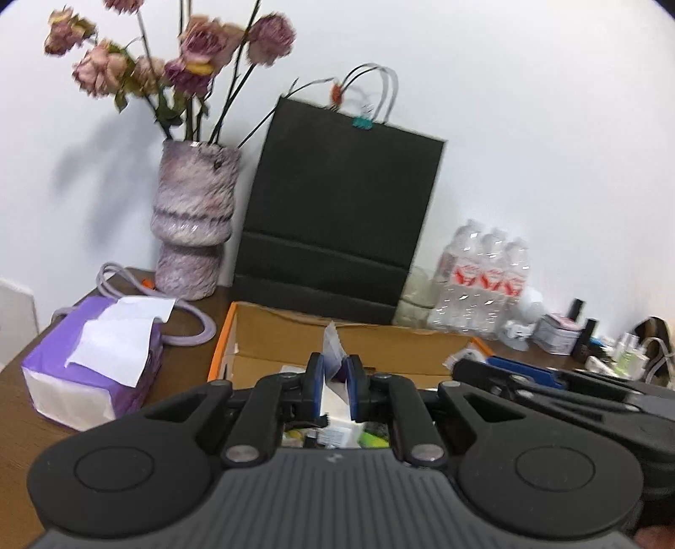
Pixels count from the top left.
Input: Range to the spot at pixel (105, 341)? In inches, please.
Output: About 8.1 in.
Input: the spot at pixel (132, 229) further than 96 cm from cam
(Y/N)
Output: N.
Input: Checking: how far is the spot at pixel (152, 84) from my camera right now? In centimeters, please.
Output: About 31.8 cm.
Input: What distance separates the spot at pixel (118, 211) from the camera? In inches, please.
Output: About 19.7 in.
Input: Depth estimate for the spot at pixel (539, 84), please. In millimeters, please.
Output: About 475 mm.
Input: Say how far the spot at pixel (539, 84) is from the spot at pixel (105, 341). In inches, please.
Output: About 33.1 in.
